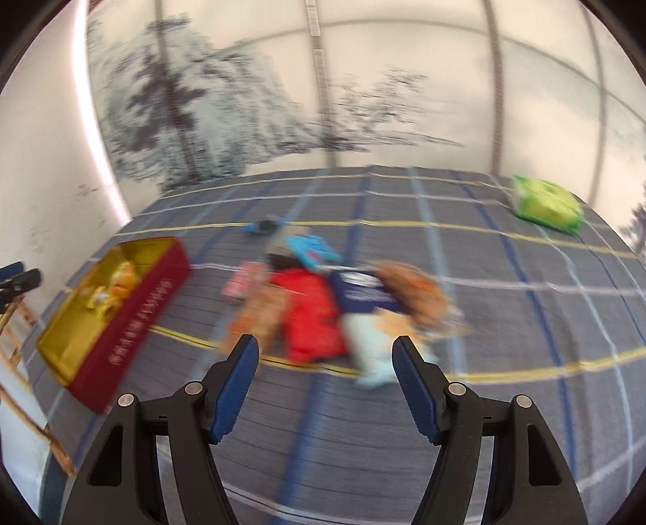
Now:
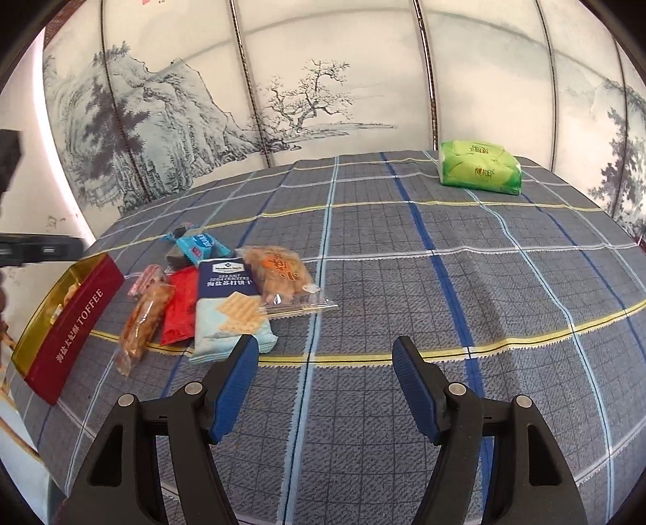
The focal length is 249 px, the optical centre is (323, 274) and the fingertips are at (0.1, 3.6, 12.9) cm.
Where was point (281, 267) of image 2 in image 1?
[428, 288]
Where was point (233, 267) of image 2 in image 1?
[367, 280]
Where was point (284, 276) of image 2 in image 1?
[435, 299]
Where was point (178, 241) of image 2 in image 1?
[287, 239]
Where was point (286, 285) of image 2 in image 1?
[438, 307]
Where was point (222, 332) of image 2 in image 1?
[386, 353]
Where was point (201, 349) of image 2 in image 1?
[369, 371]
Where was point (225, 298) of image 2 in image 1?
[375, 314]
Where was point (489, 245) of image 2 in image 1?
[563, 283]
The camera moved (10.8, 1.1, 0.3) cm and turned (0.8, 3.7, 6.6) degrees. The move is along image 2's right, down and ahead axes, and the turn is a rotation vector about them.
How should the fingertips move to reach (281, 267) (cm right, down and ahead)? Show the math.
Same point in image 1: (428, 288)
Lens distortion: small
Without the rotation = (428, 288) rotated by (-0.8, -3.7, -6.6) degrees = (411, 280)
Parallax in x = 411 - 281 = 130 px
Pixels from centre = 411 - 323 = 88 px
Depth = (focal length × move right - pixels from centre × move ahead) / parallax = (249 × 10.8 - 88 × 0.3) / 130 = (2689.2 - 26.4) / 130 = 2662.8 / 130 = 20.5 cm
Right of the camera = (x - centre x) × depth / focal length = (281 - 323) × 20.5 / 249 = -3.5 cm
Down from the camera = (y - centre y) × depth / focal length = (267 - 274) × 20.5 / 249 = -0.6 cm
Offset = (right, down, depth) - fingertips = (-3.5, -0.6, 20.5) - (0.1, 3.6, 12.9) = (-3.6, -4.2, 7.6) cm
Would closing now pinch that exact spot? no
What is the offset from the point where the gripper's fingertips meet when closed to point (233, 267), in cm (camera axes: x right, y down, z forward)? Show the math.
Same point in image 1: (367, 280)
Lens distortion: small
Without the rotation = (367, 280) rotated by (-0.8, -3.7, -6.6) degrees = (351, 279)
Parallax in x = 351 - 233 = 118 px
Pixels from centre = 351 - 323 = 28 px
Depth = (focal length × move right - pixels from centre × move ahead) / parallax = (249 × 10.8 - 28 × 0.3) / 118 = (2689.2 - 8.4) / 118 = 2680.8 / 118 = 22.7 cm
Right of the camera ≈ -8.6 cm
Down from the camera ≈ -0.6 cm
Offset = (right, down, depth) - fingertips = (-8.6, -0.6, 22.7) - (0.1, 3.6, 12.9) = (-8.7, -4.2, 9.8) cm
Would closing now pinch that exact spot? no
